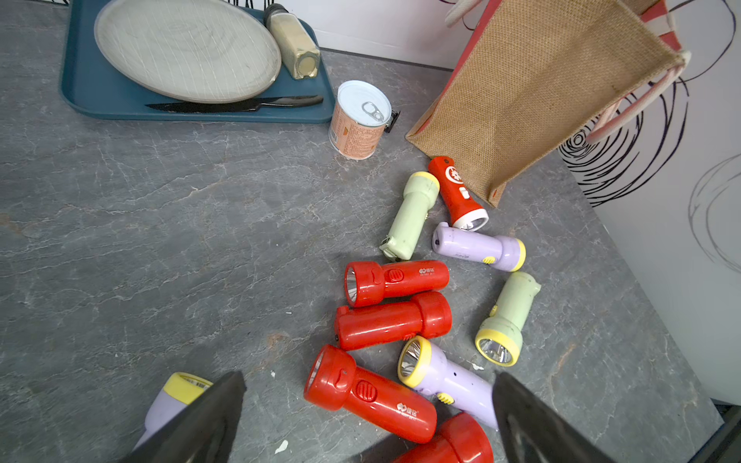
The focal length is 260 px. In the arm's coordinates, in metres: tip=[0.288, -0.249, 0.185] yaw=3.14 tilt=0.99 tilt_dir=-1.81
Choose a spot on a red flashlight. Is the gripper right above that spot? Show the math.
Red flashlight: at (374, 282)
Going straight down, the gripper lands at: (308, 380)
Offset right in the picture ~ 0.056 m
Offset up in the picture ~ 0.081 m
Picture right, in the arm's axes = (cos(yaw), sin(yaw)) = (cos(3.14), sin(3.14)) = (-1.000, 0.002)
Picture up, in the arm's axes = (-sin(yaw), cos(yaw)) = (-0.002, -1.000)
Move = offset right * picture right + offset up * picture up = 0.056 * (-1.000, 0.002) + 0.081 * (-0.002, -1.000) = (-0.056, -0.081) m
New position = tip + move = (0.288, -0.249) + (-0.056, -0.081) = (0.232, -0.330) m
Length of the move = sqrt((-0.056)**2 + (-0.081)**2) = 0.098 m
Lined up (within 0.02 m)? 0.098 >= 0.02, so no
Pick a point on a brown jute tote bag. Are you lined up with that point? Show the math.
Brown jute tote bag: at (554, 58)
Going straight down, the gripper lands at: (308, 380)
Offset right in the picture ~ 0.228 m
Offset up in the picture ~ 0.303 m
Picture right, in the arm's axes = (cos(yaw), sin(yaw)) = (cos(3.14), sin(3.14)) = (-1.000, 0.002)
Picture up, in the arm's axes = (-sin(yaw), cos(yaw)) = (-0.002, -1.000)
Move = offset right * picture right + offset up * picture up = 0.228 * (-1.000, 0.002) + 0.303 * (-0.002, -1.000) = (-0.229, -0.303) m
New position = tip + move = (0.288, -0.249) + (-0.229, -0.303) = (0.059, -0.552) m
Length of the move = sqrt((-0.229)**2 + (-0.303)**2) = 0.380 m
Lined up (within 0.02 m)? 0.380 >= 0.02, so no
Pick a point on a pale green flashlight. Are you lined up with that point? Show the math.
Pale green flashlight: at (423, 185)
Going straight down, the gripper lands at: (308, 380)
Offset right in the picture ~ 0.127 m
Offset up in the picture ~ 0.210 m
Picture right, in the arm's axes = (cos(yaw), sin(yaw)) = (cos(3.14), sin(3.14)) = (-1.000, 0.002)
Picture up, in the arm's axes = (-sin(yaw), cos(yaw)) = (-0.002, -1.000)
Move = offset right * picture right + offset up * picture up = 0.127 * (-1.000, 0.002) + 0.210 * (-0.002, -1.000) = (-0.127, -0.210) m
New position = tip + move = (0.288, -0.249) + (-0.127, -0.210) = (0.161, -0.459) m
Length of the move = sqrt((-0.127)**2 + (-0.210)**2) = 0.245 m
Lined up (within 0.02 m)? 0.245 >= 0.02, so no
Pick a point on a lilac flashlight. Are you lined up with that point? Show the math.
Lilac flashlight: at (500, 251)
Going straight down, the gripper lands at: (308, 380)
Offset right in the picture ~ 0.237 m
Offset up in the picture ~ 0.139 m
Picture right, in the arm's axes = (cos(yaw), sin(yaw)) = (cos(3.14), sin(3.14)) = (-1.000, 0.002)
Picture up, in the arm's axes = (-sin(yaw), cos(yaw)) = (-0.002, -1.000)
Move = offset right * picture right + offset up * picture up = 0.237 * (-1.000, 0.002) + 0.139 * (-0.002, -1.000) = (-0.237, -0.139) m
New position = tip + move = (0.288, -0.249) + (-0.237, -0.139) = (0.051, -0.388) m
Length of the move = sqrt((-0.237)**2 + (-0.139)**2) = 0.275 m
Lined up (within 0.02 m)? 0.275 >= 0.02, so no
